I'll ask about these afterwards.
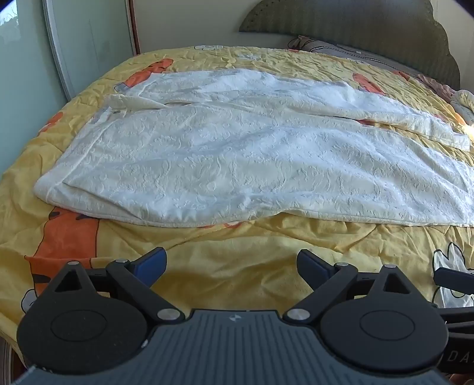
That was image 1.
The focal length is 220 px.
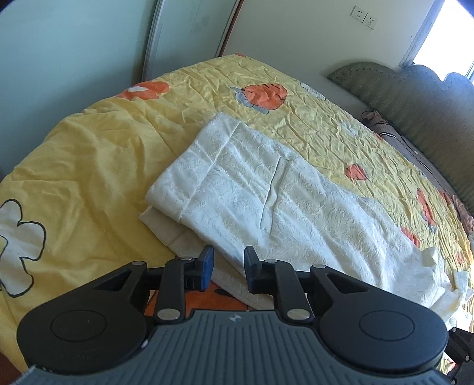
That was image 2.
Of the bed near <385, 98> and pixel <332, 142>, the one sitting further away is the bed near <385, 98>.
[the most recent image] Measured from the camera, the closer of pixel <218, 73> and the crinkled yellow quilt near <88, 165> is the crinkled yellow quilt near <88, 165>.
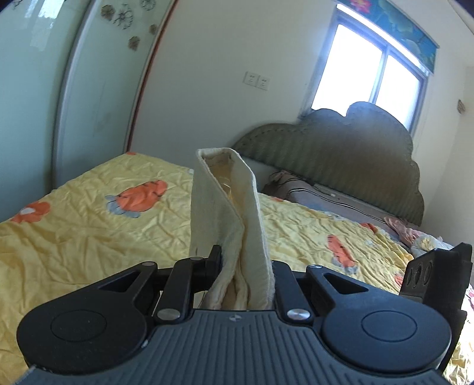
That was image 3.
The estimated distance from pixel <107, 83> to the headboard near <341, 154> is 1626 mm.
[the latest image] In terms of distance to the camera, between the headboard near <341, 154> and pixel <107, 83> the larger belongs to the headboard near <341, 154>.
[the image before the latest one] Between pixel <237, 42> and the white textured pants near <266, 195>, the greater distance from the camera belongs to pixel <237, 42>.
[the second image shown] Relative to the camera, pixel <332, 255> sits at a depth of 206 mm.
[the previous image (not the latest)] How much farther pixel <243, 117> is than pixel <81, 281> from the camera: 235 mm.
